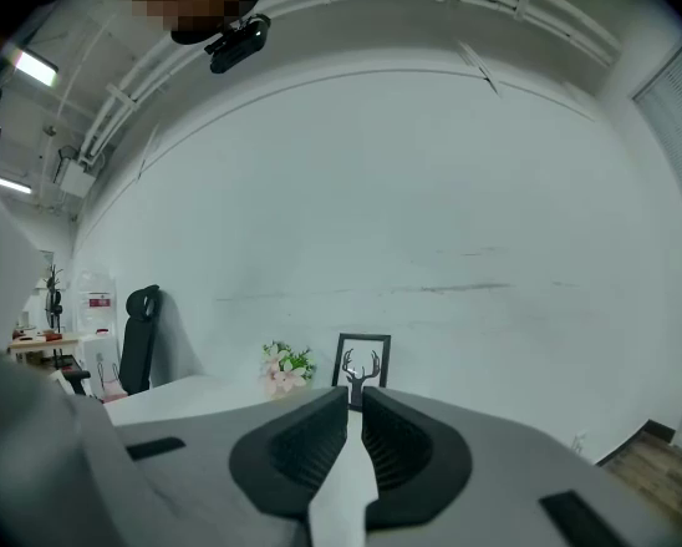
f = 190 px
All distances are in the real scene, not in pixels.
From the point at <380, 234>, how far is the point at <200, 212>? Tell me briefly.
Looks like 81.7cm.
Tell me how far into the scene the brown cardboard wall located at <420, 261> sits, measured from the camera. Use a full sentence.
I can't tell, because I don't see any brown cardboard wall.
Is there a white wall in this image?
yes
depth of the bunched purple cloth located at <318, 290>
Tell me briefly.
I don't see a bunched purple cloth.
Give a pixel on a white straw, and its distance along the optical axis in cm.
I can't spot any white straw.
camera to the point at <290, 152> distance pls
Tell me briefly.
Depth: 70.1cm.
